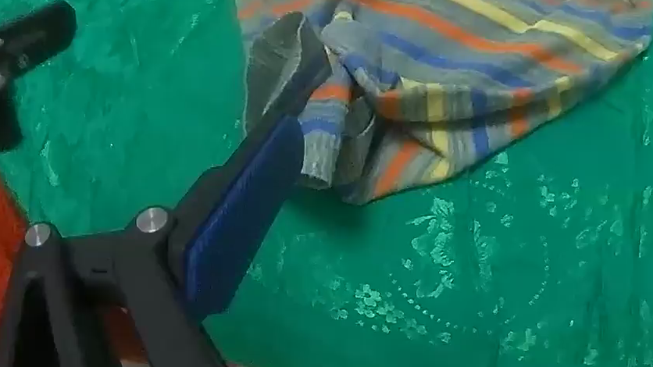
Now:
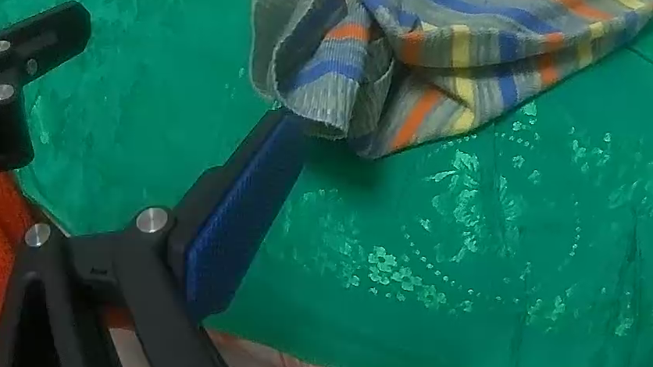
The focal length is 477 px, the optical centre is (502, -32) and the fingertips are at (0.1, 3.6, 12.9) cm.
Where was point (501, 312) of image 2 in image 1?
[477, 343]
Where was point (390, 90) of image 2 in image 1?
[372, 142]
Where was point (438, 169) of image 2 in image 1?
[417, 214]
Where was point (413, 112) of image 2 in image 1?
[394, 162]
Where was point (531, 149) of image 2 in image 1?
[503, 195]
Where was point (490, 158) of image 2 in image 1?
[465, 203]
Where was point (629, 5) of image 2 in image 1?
[600, 56]
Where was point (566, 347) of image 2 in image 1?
out of view
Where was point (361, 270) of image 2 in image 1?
[348, 304]
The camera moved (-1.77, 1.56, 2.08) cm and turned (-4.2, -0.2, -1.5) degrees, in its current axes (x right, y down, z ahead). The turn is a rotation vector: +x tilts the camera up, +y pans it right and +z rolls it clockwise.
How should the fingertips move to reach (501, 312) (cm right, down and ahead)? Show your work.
Same point in image 1: (477, 343)
Lens distortion: too large to triangulate
Estimated depth ≈ 18.9 cm
Right of the camera ≈ -0.1 cm
Down from the camera ≈ 16.9 cm
From the fingertips = (right, down, depth) - fingertips = (-0.1, 16.9, 18.9) - (0.1, 3.6, 12.9) = (-0.2, 13.3, 6.0) cm
Would the fingertips close on that exact spot? no
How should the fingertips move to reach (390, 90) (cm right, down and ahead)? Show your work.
Same point in image 1: (372, 142)
Lens distortion: too large to triangulate
Estimated depth ≈ 26.1 cm
Right of the camera ≈ -6.4 cm
Down from the camera ≈ 7.0 cm
From the fingertips = (right, down, depth) - fingertips = (-6.4, 7.0, 26.1) - (0.1, 3.6, 12.9) = (-6.5, 3.4, 13.2) cm
Would the fingertips close on that exact spot? no
